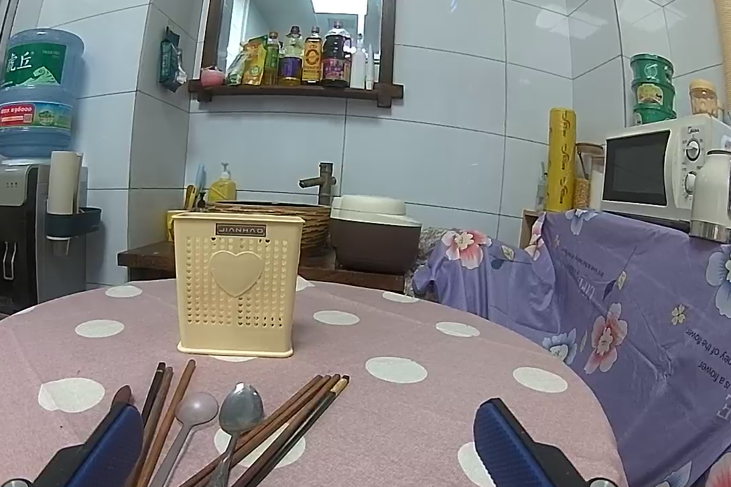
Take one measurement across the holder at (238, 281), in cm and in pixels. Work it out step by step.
Real span ≈ 13.0 cm
Opposite edges: (176, 282), (295, 286)
Apparent span = √((295 − 176)² + (286 − 282)²) = 119 px
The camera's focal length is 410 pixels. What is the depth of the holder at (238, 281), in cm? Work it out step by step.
Distance from the camera = focal length × real span ÷ apparent span = 410 × 13.0 ÷ 119 = 44.8 cm
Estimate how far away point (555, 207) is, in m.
1.15
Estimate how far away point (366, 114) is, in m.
1.37
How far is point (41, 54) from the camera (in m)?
0.83
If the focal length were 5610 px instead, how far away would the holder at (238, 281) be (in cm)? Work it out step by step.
Distance from the camera = focal length × real span ÷ apparent span = 5610 × 13.0 ÷ 119 = 612.9 cm
